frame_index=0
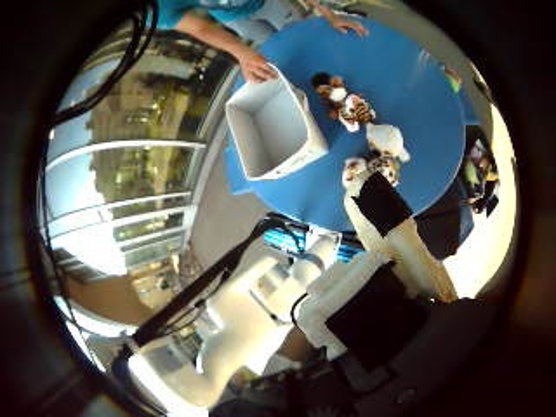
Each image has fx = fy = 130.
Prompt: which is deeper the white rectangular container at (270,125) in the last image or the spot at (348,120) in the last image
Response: the white rectangular container at (270,125) in the last image

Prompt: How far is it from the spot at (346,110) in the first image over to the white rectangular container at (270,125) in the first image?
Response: 29.7 cm

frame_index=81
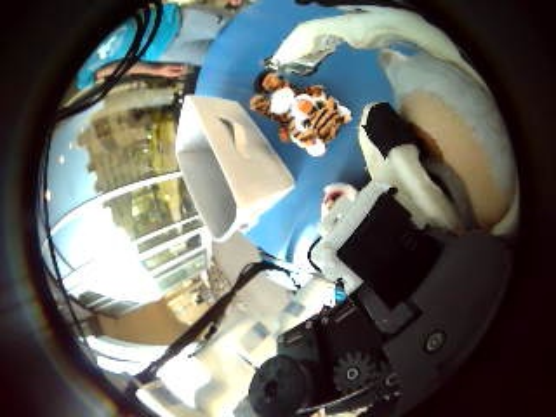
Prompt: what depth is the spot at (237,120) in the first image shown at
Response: 42.4 cm

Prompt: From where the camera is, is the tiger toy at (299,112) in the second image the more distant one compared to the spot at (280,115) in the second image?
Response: no

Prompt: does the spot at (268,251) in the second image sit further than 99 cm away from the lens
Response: no

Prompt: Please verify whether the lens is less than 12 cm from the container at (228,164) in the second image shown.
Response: no

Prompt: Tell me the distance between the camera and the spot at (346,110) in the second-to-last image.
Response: 28.0 cm

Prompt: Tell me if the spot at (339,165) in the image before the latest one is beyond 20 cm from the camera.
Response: yes

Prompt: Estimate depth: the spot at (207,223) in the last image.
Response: 35.0 cm

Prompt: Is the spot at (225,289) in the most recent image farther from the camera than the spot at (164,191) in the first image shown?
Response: yes

